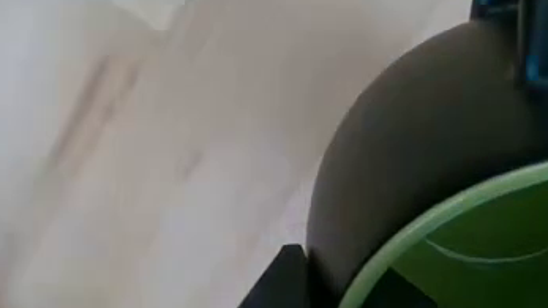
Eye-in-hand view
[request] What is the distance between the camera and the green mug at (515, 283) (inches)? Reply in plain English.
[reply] Measured from the camera, the green mug at (515, 283) is 5.3 inches away.
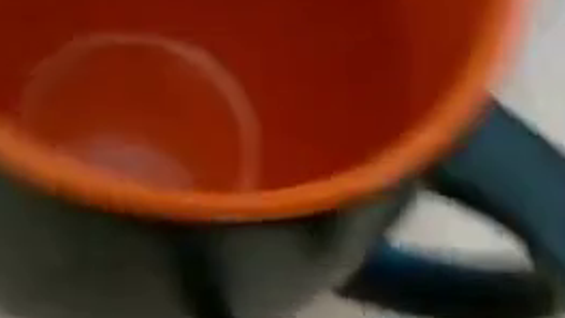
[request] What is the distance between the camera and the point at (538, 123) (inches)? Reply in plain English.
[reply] Measured from the camera, the point at (538, 123) is 9.2 inches away.
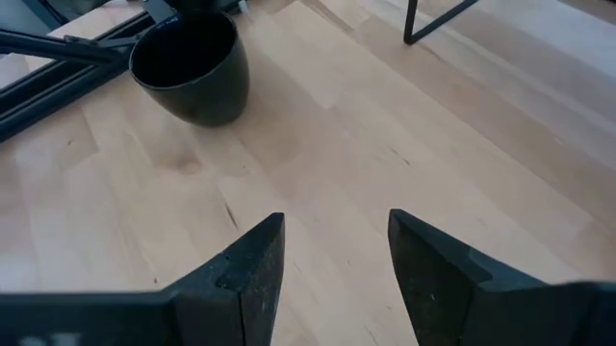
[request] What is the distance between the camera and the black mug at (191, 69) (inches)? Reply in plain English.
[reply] Measured from the camera, the black mug at (191, 69) is 13.9 inches away.
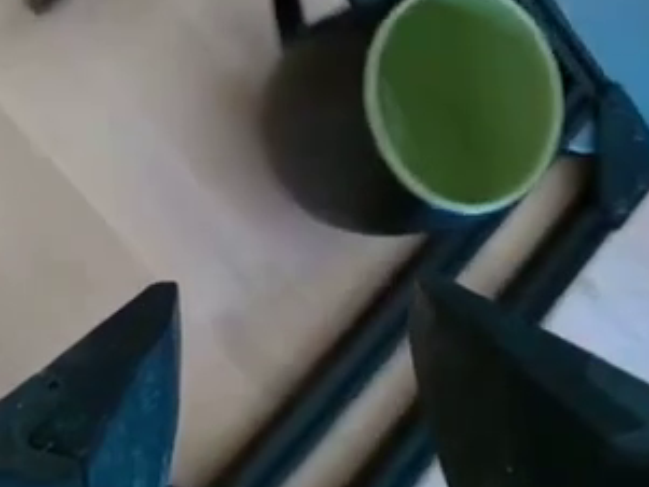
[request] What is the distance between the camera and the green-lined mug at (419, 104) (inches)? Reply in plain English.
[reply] Measured from the camera, the green-lined mug at (419, 104) is 12.0 inches away.
